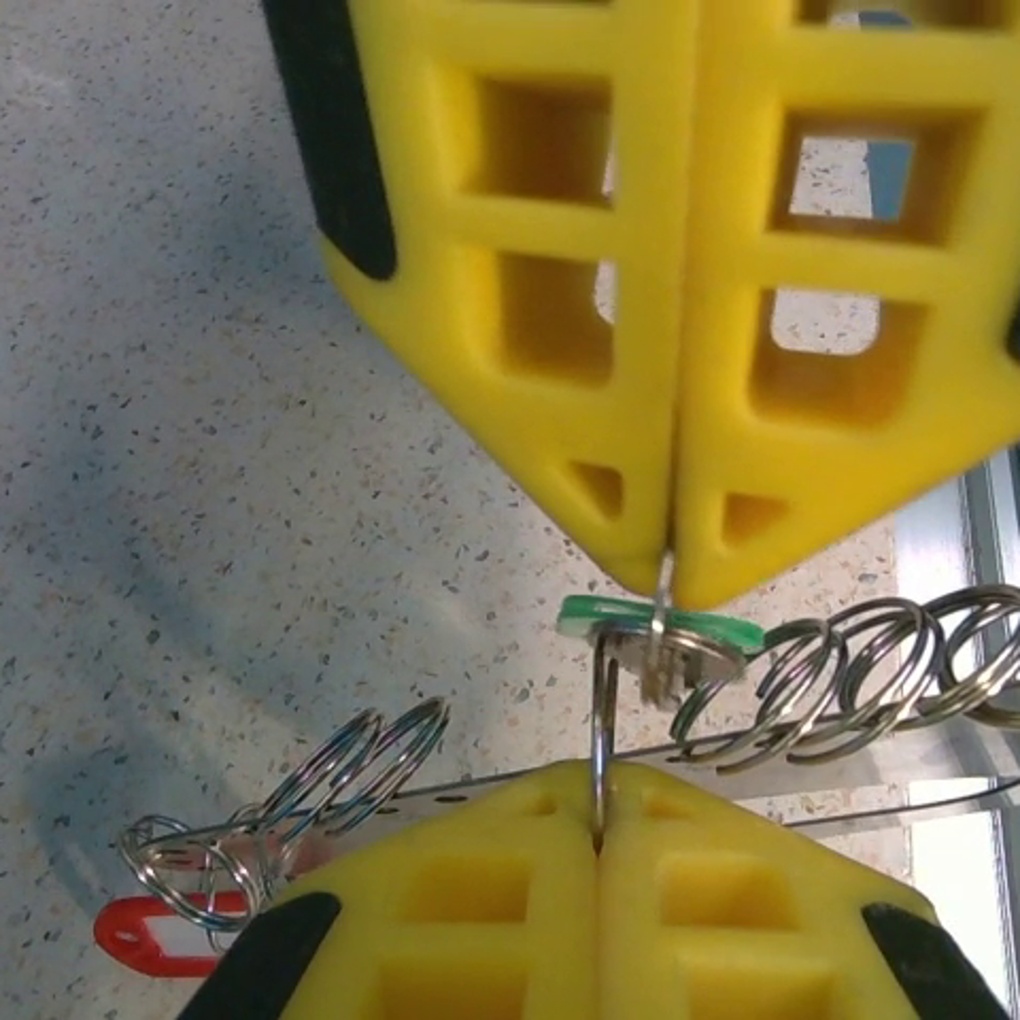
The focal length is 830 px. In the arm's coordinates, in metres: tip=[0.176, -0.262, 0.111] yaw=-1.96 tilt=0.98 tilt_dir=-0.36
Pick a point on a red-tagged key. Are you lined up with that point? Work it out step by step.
Red-tagged key: at (139, 931)
Spot straight below the gripper: (620, 889)
Gap right in the image ≈ -0.097 m
Gap up in the image ≈ -0.009 m
Image right, in the arm's axes = (cos(yaw), sin(yaw)) = (cos(-1.96), sin(-1.96)) = (-0.379, -0.925)
Image up, in the arm's axes = (-sin(yaw), cos(yaw)) = (0.925, -0.379)
Move = gap right * image right + gap up * image up = -0.097 * (-0.379, -0.925) + (-0.009) * (0.925, -0.379) = (0.028, 0.093) m
Goal = tip + move = (0.176, -0.262) + (0.028, 0.093) = (0.204, -0.169) m
Length of the move = sqrt(0.028^2 + 0.093^2) = 0.097 m
Lined up (within 0.02 m)? 0.097 >= 0.02, so no
